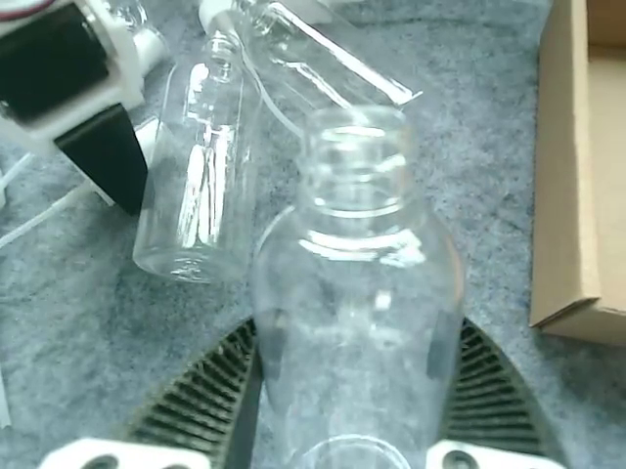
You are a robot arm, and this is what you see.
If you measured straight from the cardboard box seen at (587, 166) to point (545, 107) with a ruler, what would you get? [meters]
Roughly 0.058 m in a straight line.
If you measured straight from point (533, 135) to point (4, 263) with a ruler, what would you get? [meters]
Roughly 0.242 m in a straight line.
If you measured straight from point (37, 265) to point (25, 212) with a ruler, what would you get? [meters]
Roughly 0.029 m in a straight line.
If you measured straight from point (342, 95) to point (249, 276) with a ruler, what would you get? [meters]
Roughly 0.101 m in a straight line.
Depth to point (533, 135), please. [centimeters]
The depth is 20.3 cm.
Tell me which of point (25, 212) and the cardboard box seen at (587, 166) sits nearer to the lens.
It looks like the cardboard box seen at (587, 166) is nearer.
